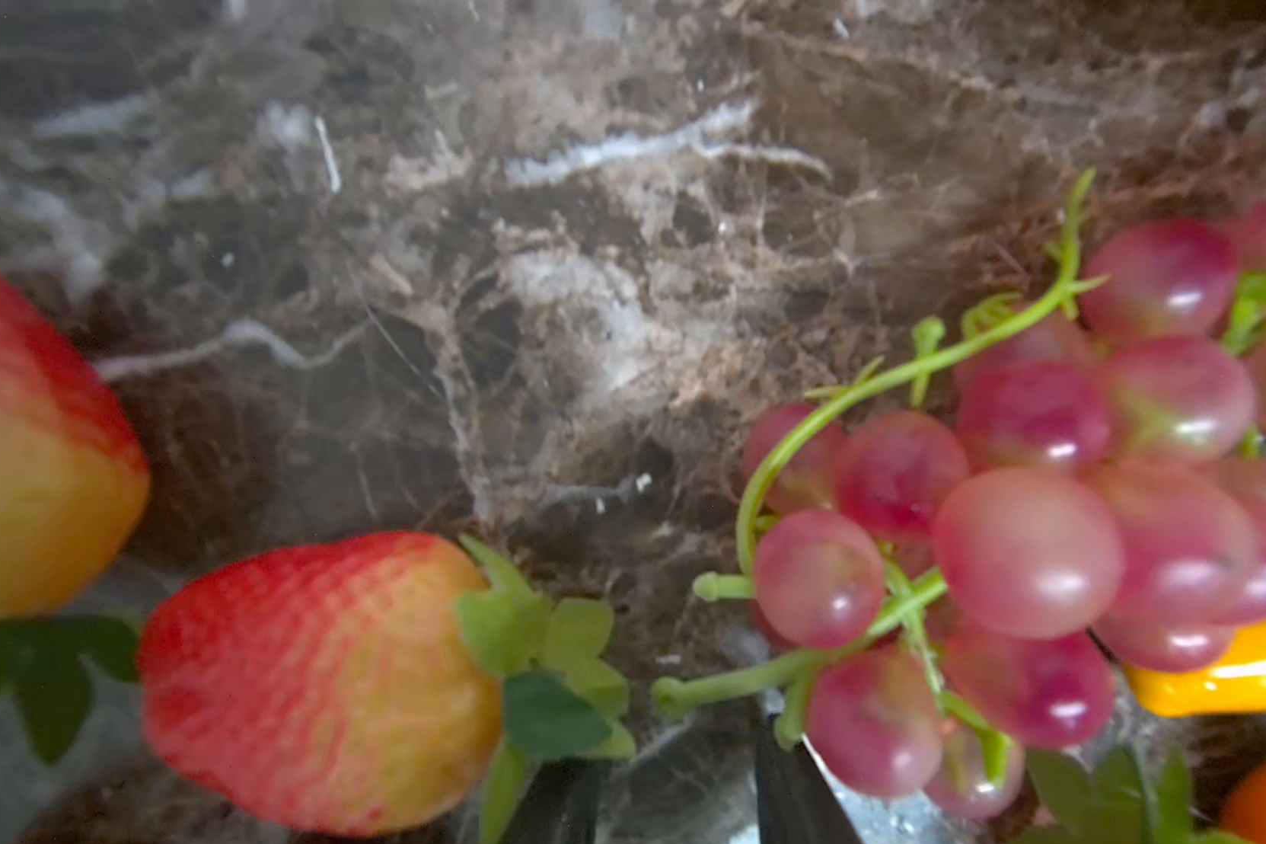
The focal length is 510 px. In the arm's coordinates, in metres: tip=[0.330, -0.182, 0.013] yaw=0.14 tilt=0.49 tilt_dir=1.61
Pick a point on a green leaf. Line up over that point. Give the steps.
Green leaf: at (553, 721)
Spot straight below the gripper: (671, 737)
Offset right in the image ≈ -0.018 m
Offset up in the image ≈ 0.017 m
Image right, in the arm's axes = (cos(yaw), sin(yaw)) = (cos(0.14), sin(0.14)) = (0.990, 0.140)
Image up, in the arm's axes = (-sin(yaw), cos(yaw)) = (-0.140, 0.990)
Move = offset right × image right + offset up × image up = -0.018 × (0.990, 0.140) + 0.017 × (-0.140, 0.990) = (-0.020, 0.014) m
Target = tip + move = (0.330, -0.182) + (-0.020, 0.014) = (0.310, -0.168) m
Distance to move = √((-0.020)² + 0.014²) = 0.024 m
Lined up already (within 0.02 m)? 0.024 ≥ 0.02, so no
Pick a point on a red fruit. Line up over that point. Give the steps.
Red fruit: at (324, 702)
Spot straight below the gripper: (671, 737)
Offset right in the image ≈ -0.047 m
Offset up in the image ≈ 0.021 m
Image right, in the arm's axes = (cos(yaw), sin(yaw)) = (cos(0.14), sin(0.14)) = (0.990, 0.140)
Image up, in the arm's axes = (-sin(yaw), cos(yaw)) = (-0.140, 0.990)
Move = offset right × image right + offset up × image up = -0.047 × (0.990, 0.140) + 0.021 × (-0.140, 0.990) = (-0.049, 0.014) m
Target = tip + move = (0.330, -0.182) + (-0.049, 0.014) = (0.281, -0.168) m
Distance to move = √((-0.049)² + 0.014²) = 0.051 m
Lined up already (within 0.02 m)? 0.051 ≥ 0.02, so no
